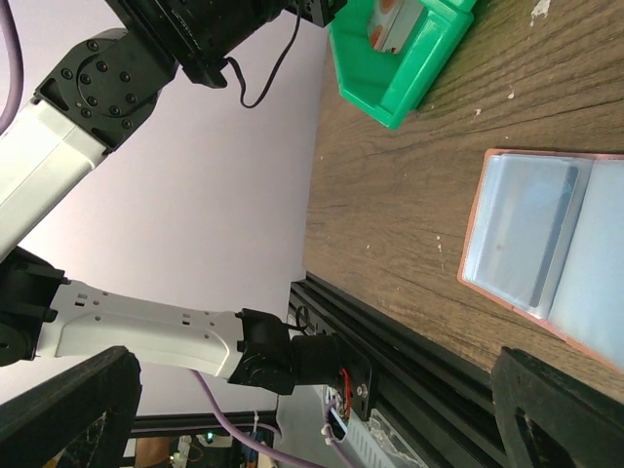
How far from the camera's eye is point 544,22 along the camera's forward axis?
25.1 centimetres

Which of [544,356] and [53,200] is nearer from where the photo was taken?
[544,356]

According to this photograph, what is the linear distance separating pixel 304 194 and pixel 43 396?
2.407 feet

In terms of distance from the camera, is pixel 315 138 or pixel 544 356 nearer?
pixel 544 356

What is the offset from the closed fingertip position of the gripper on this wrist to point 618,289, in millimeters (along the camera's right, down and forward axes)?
(149, -8, 88)

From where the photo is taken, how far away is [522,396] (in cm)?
8.1

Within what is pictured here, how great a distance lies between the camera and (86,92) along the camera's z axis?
0.785 feet

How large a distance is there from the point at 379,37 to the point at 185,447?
1.23 m

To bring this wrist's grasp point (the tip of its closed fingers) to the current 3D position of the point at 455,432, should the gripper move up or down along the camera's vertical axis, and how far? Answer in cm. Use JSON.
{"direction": "down", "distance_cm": 12.2}

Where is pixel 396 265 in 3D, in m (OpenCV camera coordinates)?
(0.092, 0.034, 0.404)

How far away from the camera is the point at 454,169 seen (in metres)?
0.33

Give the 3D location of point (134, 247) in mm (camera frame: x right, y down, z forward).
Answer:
(-326, 24, 702)

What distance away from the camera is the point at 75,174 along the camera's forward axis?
0.27 meters

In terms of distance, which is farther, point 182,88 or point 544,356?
point 182,88

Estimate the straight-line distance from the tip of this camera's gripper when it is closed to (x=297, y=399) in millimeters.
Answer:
632

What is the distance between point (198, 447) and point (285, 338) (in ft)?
3.03

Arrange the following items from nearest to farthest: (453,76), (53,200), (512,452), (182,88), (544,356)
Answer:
(512,452)
(544,356)
(53,200)
(453,76)
(182,88)

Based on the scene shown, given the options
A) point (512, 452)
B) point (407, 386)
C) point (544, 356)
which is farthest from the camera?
point (407, 386)

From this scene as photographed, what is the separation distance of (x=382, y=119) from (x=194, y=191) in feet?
1.51

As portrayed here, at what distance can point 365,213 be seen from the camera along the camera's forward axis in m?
0.49

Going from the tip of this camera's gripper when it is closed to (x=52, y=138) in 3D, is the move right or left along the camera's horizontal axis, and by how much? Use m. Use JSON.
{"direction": "left", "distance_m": 0.175}

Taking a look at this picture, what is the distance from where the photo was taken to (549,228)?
224 millimetres

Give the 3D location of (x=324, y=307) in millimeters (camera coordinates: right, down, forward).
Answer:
(22, 116, 598)

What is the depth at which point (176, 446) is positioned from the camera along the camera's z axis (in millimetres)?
1142

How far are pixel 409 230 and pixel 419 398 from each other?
0.525 feet

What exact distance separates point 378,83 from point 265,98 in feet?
1.33

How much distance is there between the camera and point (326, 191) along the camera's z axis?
2.099 feet
